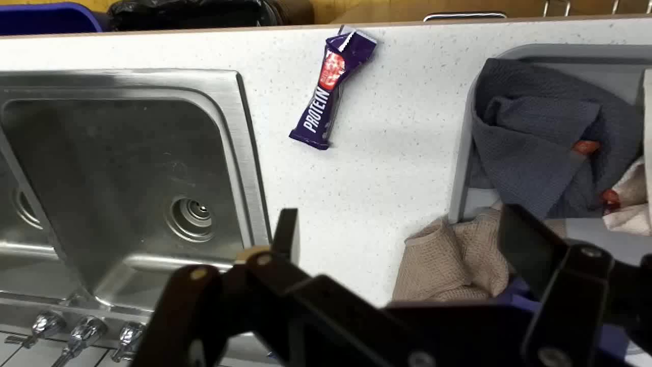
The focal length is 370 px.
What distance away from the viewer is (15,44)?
481mm

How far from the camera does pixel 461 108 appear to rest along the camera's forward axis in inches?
16.22

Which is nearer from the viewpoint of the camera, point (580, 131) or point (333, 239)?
point (580, 131)

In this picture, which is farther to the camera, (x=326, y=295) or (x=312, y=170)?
(x=312, y=170)

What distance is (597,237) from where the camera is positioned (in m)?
0.45

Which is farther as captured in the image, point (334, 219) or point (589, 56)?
point (334, 219)

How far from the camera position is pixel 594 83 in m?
0.37

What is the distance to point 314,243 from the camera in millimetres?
548

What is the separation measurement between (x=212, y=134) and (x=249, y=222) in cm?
13.9

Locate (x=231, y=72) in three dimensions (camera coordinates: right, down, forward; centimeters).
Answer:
(-11.7, -12.7, 44.1)

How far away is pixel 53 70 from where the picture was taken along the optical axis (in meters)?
0.49

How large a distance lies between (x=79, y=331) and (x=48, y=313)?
0.289 feet

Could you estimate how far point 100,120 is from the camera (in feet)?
2.20

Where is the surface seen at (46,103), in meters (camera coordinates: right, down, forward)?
(-0.470, -0.126, 0.618)

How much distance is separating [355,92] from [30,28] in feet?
3.01

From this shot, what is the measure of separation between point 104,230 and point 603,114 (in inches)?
32.95

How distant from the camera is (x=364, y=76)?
16.34 inches
